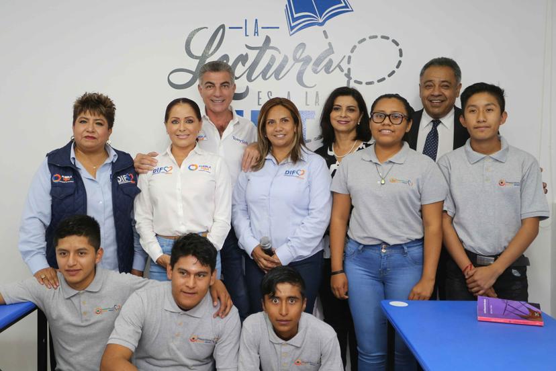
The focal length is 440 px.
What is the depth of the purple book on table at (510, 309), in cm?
181.2
